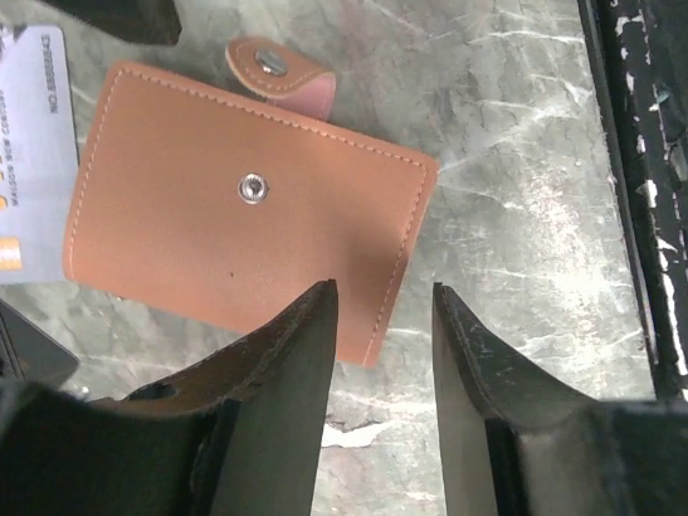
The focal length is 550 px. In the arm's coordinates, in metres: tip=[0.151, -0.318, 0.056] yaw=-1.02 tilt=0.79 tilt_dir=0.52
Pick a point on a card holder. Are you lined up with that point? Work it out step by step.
Card holder: pixel (242, 203)
Where the gripper would land if it went straight down: (385, 280)
Error right in the image: about -0.045 m
Error up in the image: about 0.024 m
Image right, in the arm's axes = (cos(yaw), sin(yaw)) = (cos(-1.02), sin(-1.02)) = (0.523, -0.852)
Image up, in the arm's axes = (-sin(yaw), cos(yaw)) = (0.852, 0.523)
Move = error right * image right + error up * image up = -0.045 * (0.523, -0.852) + 0.024 * (0.852, 0.523) = (-0.003, 0.051) m
Target = tip + move = (0.151, -0.318) + (-0.003, 0.051) = (0.148, -0.267) m
Length of the move = sqrt((-0.003)^2 + 0.051^2) = 0.051 m
Lined up (within 0.02 m)? 0.051 >= 0.02, so no
